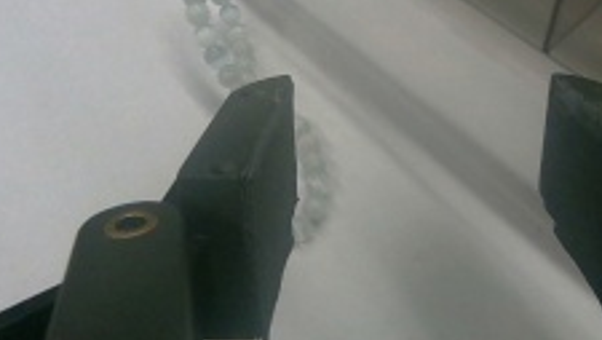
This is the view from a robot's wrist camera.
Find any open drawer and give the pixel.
not in the image
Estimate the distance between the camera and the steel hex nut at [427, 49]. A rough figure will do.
not found
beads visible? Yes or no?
yes
